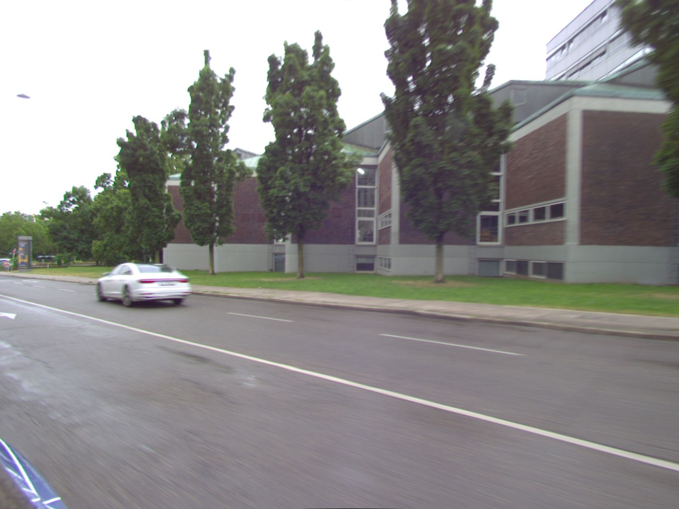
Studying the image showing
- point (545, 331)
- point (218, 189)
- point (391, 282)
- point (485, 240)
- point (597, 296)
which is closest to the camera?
point (545, 331)

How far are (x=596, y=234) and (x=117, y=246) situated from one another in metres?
50.2

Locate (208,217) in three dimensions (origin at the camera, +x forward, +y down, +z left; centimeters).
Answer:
(3173, -267, 974)

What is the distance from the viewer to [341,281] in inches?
934

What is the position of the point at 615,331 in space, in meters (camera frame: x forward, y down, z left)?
(8.81, 1.60, -5.87)

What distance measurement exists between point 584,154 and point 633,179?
8.68 ft

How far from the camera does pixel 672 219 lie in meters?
19.4

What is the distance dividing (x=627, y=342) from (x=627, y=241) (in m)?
13.5

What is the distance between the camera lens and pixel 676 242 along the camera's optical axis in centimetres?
1939

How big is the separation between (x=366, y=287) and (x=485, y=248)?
10.5 meters

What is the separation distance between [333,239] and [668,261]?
20.9 m

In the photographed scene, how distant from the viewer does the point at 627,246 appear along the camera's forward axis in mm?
19255

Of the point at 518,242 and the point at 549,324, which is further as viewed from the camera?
the point at 518,242

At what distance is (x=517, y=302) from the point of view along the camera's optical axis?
1329 centimetres

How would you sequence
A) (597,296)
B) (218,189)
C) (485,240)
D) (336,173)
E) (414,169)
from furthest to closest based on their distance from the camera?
(218,189), (485,240), (336,173), (414,169), (597,296)

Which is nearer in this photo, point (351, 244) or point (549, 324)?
point (549, 324)

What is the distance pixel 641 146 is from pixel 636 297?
884 centimetres

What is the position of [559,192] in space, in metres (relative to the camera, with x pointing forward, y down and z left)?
(20.27, -2.94, -10.73)

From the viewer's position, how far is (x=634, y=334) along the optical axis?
8.57 m

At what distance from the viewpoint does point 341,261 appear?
32.9 metres

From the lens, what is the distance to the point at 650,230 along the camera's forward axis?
63.2 ft

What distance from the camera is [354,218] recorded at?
3296 cm

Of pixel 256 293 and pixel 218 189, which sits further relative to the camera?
pixel 218 189
